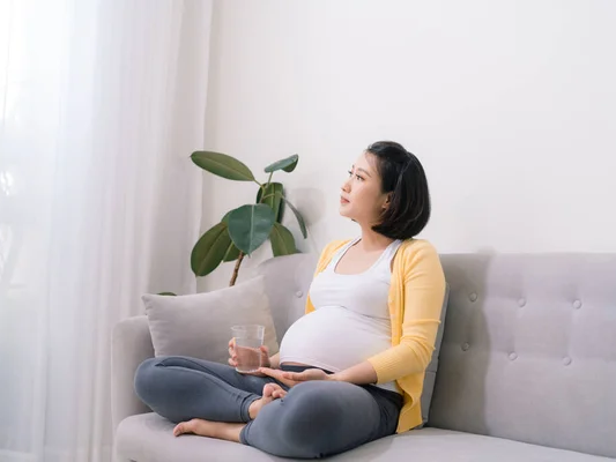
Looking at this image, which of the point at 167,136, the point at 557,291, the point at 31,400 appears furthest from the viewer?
the point at 167,136

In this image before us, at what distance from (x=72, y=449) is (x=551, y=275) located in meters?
1.78

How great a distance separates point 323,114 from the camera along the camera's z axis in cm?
271

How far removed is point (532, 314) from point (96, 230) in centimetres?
163

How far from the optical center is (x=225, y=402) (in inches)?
65.4

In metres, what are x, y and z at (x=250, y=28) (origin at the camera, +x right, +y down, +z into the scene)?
(-0.25, -0.87, 3.03)

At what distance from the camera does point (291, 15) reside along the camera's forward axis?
2.87m

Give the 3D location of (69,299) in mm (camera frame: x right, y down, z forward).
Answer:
(-863, 249, 2566)

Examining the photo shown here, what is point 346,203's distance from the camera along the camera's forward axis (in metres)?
2.06

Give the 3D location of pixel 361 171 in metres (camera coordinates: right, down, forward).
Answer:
(0.15, -0.17, 2.05)

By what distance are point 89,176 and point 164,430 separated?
1245 mm

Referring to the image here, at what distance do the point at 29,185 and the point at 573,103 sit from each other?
1.81 meters

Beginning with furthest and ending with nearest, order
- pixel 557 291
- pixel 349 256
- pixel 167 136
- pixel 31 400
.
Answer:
pixel 167 136
pixel 31 400
pixel 349 256
pixel 557 291

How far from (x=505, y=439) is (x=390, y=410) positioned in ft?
0.95

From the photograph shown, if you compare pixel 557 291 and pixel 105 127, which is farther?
pixel 105 127

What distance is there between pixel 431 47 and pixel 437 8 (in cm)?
13

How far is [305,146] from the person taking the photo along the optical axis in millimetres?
2762

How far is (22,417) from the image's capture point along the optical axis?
244 cm

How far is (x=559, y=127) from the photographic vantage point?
2.06 metres

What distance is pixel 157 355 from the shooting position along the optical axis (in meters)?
1.93

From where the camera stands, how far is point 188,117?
307cm

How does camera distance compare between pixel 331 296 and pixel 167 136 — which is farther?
pixel 167 136

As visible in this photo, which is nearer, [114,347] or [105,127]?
[114,347]
